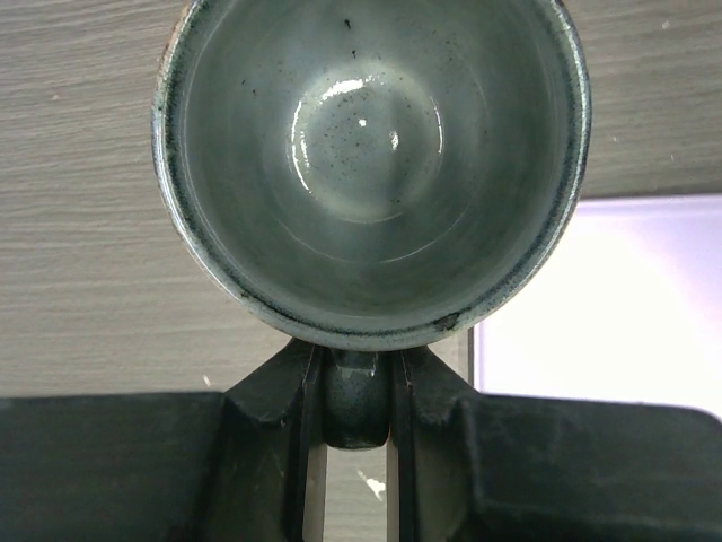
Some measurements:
Which one's nearer, the grey-green cup at [370, 169] or the tray at [643, 294]?
=> Should be the grey-green cup.
I want to know how far the grey-green cup at [370, 169] is from the tray at [643, 294]. A rough figure will do.
=> Around 184 mm, point to point.
At what distance from the camera does the spot at [642, 57] appear? A rough figure will do.
=> Its depth is about 217 mm.
Depth of the spot at [590, 66] from the viewer? A rough figure will do.
=> I'd say 221 mm.
How far does the spot at [267, 218] lie from the point of view of this shot? A rough figure will do.
=> Estimated at 112 mm.
Is the separation between the spot at [449, 51] and the camera under 200 mm?
=> yep
